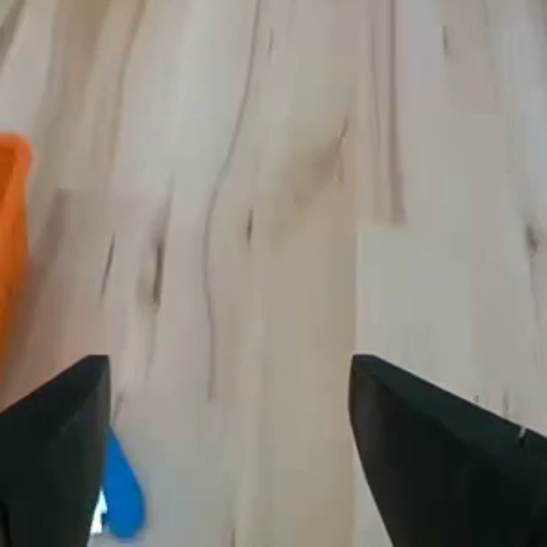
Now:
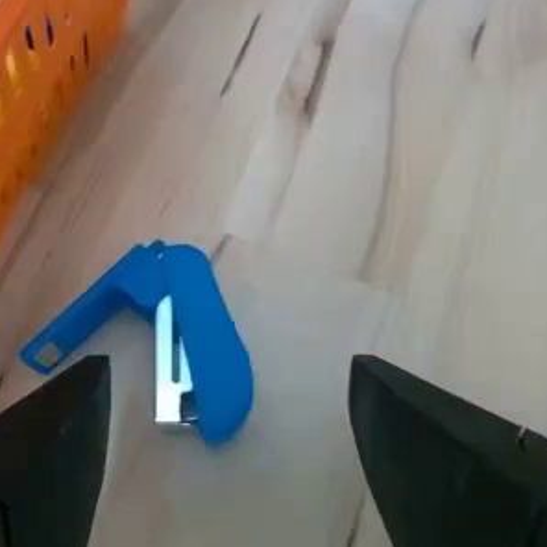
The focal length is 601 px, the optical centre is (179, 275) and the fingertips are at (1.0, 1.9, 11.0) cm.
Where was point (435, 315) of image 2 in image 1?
[255, 414]
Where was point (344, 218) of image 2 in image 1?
[191, 364]
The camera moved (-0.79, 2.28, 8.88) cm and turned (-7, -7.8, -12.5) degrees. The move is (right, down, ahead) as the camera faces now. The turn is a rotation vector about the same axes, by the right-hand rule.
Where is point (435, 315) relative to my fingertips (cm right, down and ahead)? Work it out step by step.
Match in image 1: (255, 414)
Lens distortion: small
With the camera's turn undone = (255, 414) rotated by (7, 7.8, 12.5) degrees = (312, 363)
Disparity in x = 312 - 435 = -123 px
Pixels from centre = 312 - 179 = 133 px
Depth = (focal length · move right - pixels from centre · move ahead) / disparity = (601 · (-0.79) - 133 · 8.88) / (-123) = (-474.79 - 1181.04) / (-123) = -1655.83 / (-123) = 13.5 cm
Right of the camera = (x - centre x) · depth / focal length = (435 - 179) · 13.5 / 601 = 5.8 cm
Down from the camera = (y - centre y) · depth / focal length = (315 - 275) · 13.5 / 601 = 0.9 cm
Offset = (right, down, depth) - fingertips = (5.8, 0.9, 13.5) - (1.0, 1.9, 11.0) = (4.8, -1.0, 2.5) cm
Between the fingers? no
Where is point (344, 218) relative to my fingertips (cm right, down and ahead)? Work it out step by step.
Match in image 1: (191, 364)
Lens distortion: small
With the camera's turn undone = (191, 364) rotated by (7, 7.8, 12.5) degrees = (261, 300)
Disparity in x = 261 - 344 = -83 px
Pixels from centre = 261 - 179 = 82 px
Depth = (focal length · move right - pixels from centre · move ahead) / disparity = (601 · (-0.79) - 82 · 8.88) / (-83) = (-474.79 - 728.16) / (-83) = -1202.95 / (-83) = 14.5 cm
Right of the camera = (x - centre x) · depth / focal length = (344 - 179) · 14.5 / 601 = 4.0 cm
Down from the camera = (y - centre y) · depth / focal length = (218 - 275) · 14.5 / 601 = -1.4 cm
Offset = (right, down, depth) - fingertips = (4.0, -1.4, 14.5) - (1.0, 1.9, 11.0) = (3.0, -3.3, 3.5) cm
Between the fingers? no
